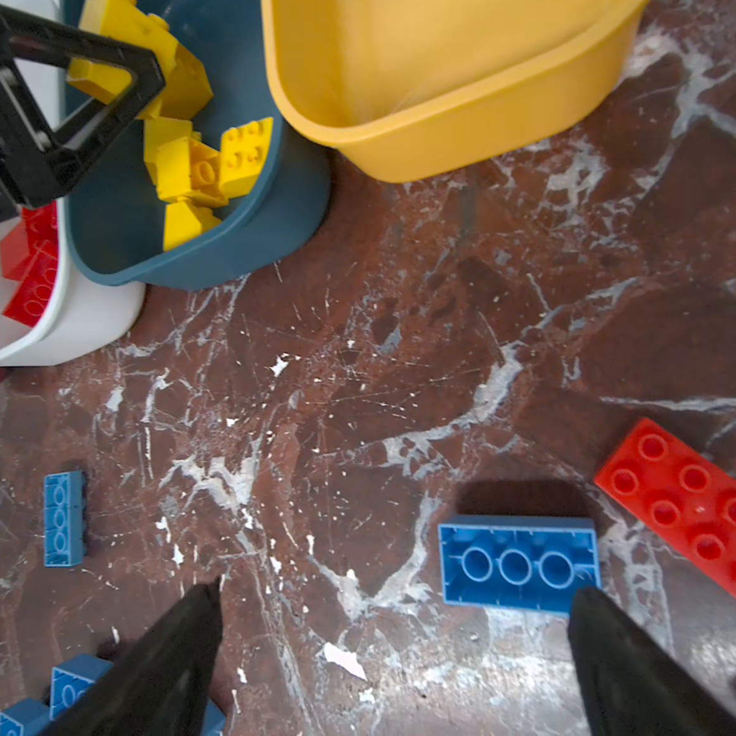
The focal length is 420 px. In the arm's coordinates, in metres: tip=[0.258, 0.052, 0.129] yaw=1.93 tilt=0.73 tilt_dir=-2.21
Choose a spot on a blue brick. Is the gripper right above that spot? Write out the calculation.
Blue brick: pixel (520, 563)
Spot straight below the gripper: (495, 503)
Gap right in the image ≈ 0.013 m
Gap up in the image ≈ -0.020 m
Image right, in the arm's axes = (cos(yaw), sin(yaw)) = (cos(1.93), sin(1.93)) = (-0.352, 0.936)
Image up, in the arm's axes = (-sin(yaw), cos(yaw)) = (-0.936, -0.352)
Move = gap right × image right + gap up × image up = 0.013 × (-0.352, 0.936) + (-0.020) × (-0.936, -0.352) = (0.014, 0.019) m
Target = tip + move = (0.258, 0.052) + (0.014, 0.019) = (0.272, 0.071) m
Distance to move = √(0.014² + 0.019²) = 0.024 m
Lined up (within 0.02 m)? 0.024 ≥ 0.02, so no
